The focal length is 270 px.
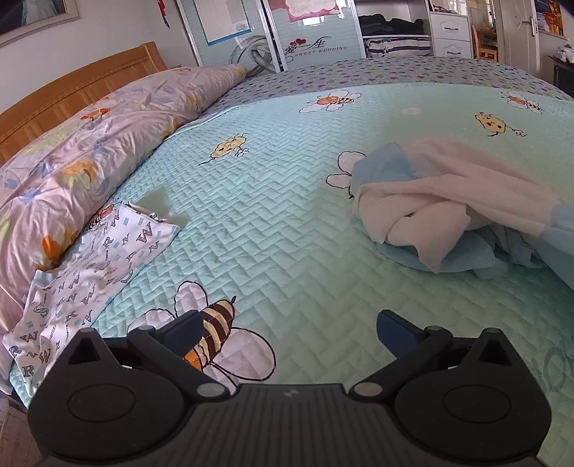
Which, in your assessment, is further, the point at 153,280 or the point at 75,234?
the point at 75,234

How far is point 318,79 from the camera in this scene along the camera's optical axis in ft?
3.079

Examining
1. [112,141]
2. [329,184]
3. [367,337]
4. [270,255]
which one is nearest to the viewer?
[367,337]

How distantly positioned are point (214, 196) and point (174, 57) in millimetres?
2126

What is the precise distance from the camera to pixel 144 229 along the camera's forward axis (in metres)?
0.383

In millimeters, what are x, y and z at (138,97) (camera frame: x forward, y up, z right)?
(725, 533, -533)

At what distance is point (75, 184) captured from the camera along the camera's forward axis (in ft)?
1.480

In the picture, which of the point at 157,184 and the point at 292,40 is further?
the point at 292,40

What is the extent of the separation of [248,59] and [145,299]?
2.458 m

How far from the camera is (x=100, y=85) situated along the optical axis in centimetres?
92.8

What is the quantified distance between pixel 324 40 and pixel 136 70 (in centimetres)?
153.8

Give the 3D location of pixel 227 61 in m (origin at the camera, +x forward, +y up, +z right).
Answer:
(1.996, 1.728, -0.572)

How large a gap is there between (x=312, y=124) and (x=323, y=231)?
351 mm

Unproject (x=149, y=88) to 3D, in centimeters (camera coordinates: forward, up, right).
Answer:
(78.8, 61.3, -53.6)

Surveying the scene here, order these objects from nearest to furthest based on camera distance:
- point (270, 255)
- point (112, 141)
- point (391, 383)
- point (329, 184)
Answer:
point (391, 383)
point (270, 255)
point (329, 184)
point (112, 141)

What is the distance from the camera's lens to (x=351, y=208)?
31.3 cm

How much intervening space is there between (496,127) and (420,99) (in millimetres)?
225

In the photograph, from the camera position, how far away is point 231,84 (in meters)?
1.202

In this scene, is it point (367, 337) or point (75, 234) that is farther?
point (75, 234)

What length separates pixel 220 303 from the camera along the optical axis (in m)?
0.255

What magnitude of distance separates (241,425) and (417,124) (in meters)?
0.544

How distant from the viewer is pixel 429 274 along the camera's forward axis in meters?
0.213

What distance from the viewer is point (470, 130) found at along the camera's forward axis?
0.383 m
